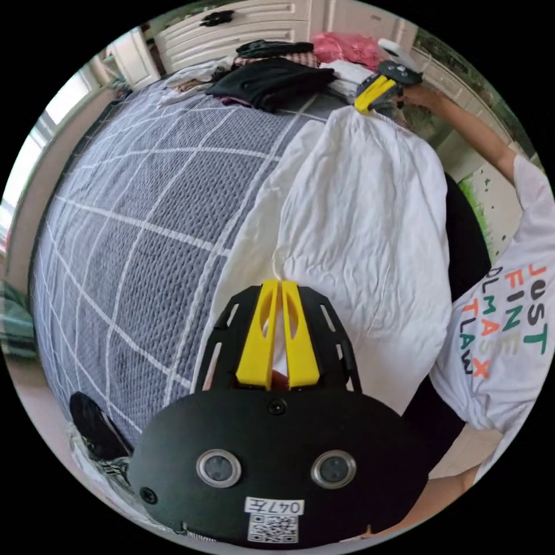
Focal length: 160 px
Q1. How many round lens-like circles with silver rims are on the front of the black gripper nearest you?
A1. Two

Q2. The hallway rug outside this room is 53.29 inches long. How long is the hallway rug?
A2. 53.29 inches

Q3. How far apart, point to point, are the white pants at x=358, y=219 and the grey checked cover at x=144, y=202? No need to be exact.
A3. ~35 centimetres

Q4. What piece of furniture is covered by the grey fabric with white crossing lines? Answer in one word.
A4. Bed

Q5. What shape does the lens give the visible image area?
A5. A circle, fisheye style

